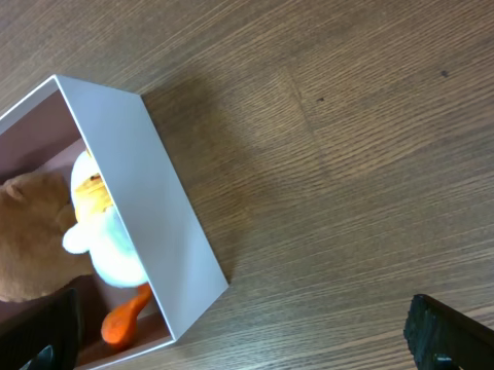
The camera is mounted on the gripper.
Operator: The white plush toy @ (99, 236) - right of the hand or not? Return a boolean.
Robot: false
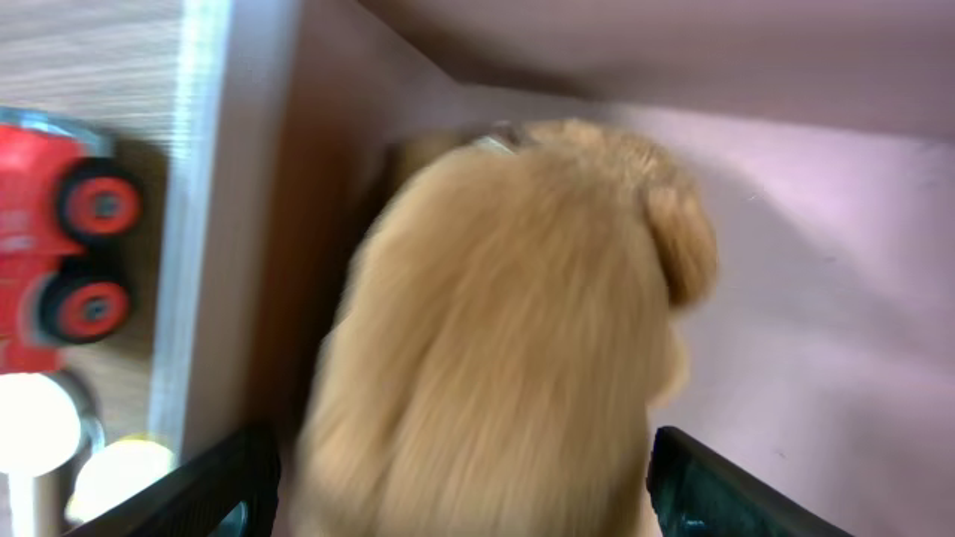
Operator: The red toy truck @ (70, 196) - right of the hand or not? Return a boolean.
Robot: false
